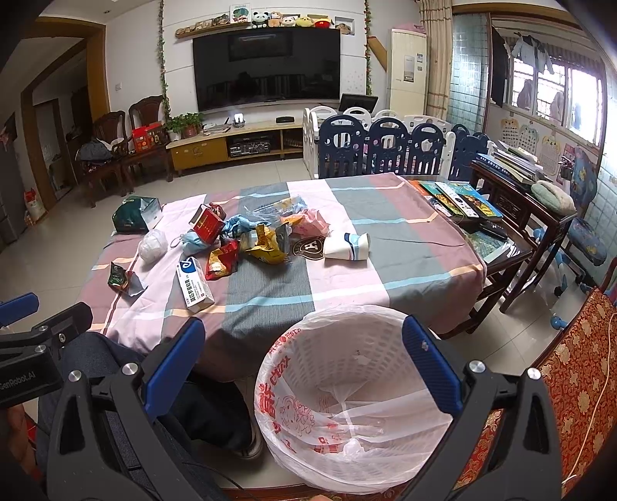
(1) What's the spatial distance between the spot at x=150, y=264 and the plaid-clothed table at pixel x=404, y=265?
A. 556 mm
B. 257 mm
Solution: A
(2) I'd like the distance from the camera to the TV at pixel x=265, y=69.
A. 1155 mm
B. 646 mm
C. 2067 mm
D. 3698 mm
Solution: C
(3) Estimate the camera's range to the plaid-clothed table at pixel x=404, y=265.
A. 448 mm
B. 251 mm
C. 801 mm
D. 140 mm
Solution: A
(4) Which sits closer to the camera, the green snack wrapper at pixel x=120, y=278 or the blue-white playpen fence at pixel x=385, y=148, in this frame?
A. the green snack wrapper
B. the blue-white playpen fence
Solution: A
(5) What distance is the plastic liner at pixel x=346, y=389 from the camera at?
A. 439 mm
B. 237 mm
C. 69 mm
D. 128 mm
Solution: A
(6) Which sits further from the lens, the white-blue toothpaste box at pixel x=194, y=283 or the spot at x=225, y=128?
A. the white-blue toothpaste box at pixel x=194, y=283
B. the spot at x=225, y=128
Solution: B
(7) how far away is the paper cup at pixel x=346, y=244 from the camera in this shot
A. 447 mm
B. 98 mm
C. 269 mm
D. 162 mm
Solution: A
